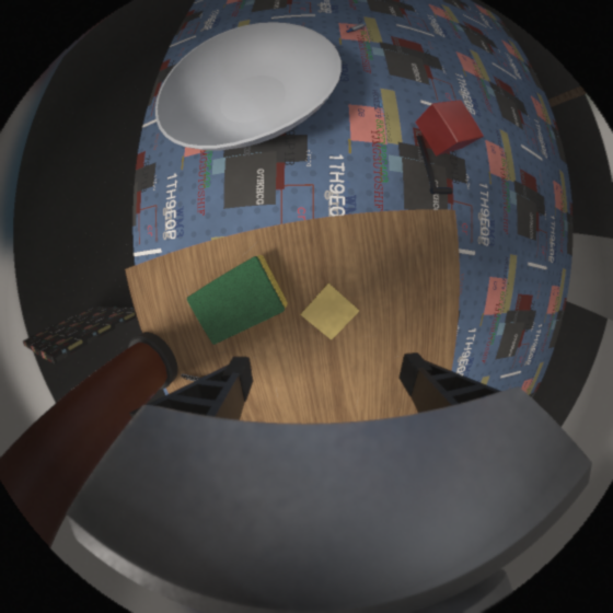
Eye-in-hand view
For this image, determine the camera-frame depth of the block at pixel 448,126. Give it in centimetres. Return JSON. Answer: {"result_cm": 13.3}
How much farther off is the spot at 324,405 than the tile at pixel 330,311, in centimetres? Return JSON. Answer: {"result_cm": 4.2}
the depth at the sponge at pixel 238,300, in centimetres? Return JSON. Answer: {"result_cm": 21.4}
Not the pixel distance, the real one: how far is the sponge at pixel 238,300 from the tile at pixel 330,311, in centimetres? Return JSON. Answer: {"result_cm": 9.9}
